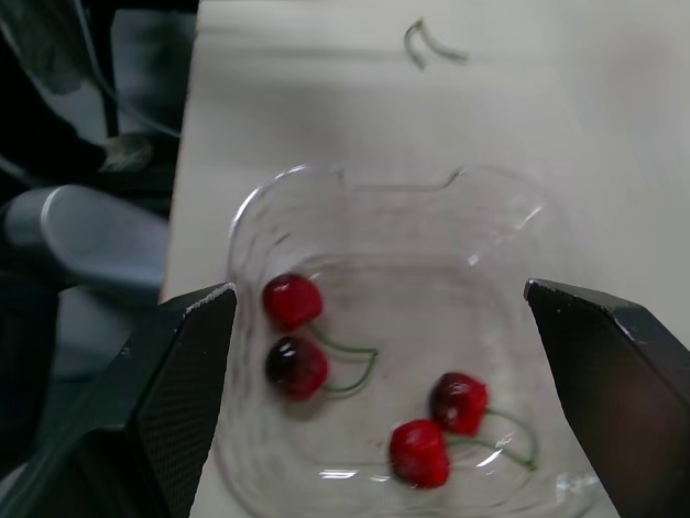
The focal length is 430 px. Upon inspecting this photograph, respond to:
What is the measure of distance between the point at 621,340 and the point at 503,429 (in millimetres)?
176

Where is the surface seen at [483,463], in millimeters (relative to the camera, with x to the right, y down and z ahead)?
(70, 104, 217)

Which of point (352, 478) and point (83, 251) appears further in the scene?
point (83, 251)

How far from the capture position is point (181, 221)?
0.27 m

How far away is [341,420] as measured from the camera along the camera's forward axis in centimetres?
22.4

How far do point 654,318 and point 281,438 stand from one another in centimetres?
19.1

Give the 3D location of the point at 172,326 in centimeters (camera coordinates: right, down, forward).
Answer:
(-2.8, 1.1, 7.0)

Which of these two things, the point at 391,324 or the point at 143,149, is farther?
the point at 143,149

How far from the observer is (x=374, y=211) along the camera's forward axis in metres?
0.27

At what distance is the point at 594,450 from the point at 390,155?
23.5 cm

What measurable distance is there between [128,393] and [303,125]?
261 millimetres

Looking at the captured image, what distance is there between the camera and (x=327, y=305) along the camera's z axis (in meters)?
0.25

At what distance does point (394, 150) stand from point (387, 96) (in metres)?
0.05

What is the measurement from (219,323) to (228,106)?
0.25 m

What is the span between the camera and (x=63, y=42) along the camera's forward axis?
2.907ft

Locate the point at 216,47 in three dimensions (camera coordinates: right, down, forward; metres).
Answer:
(-0.096, -0.158, 0.322)

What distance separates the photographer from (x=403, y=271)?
25.6 cm

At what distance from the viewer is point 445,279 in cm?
25.4

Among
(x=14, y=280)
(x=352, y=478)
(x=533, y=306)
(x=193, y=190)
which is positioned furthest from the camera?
(x=14, y=280)

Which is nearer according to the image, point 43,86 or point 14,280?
point 14,280

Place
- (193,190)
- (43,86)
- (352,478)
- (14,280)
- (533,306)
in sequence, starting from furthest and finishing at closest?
1. (43,86)
2. (14,280)
3. (193,190)
4. (352,478)
5. (533,306)

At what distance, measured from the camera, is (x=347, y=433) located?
0.728 ft

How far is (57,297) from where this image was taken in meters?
0.40
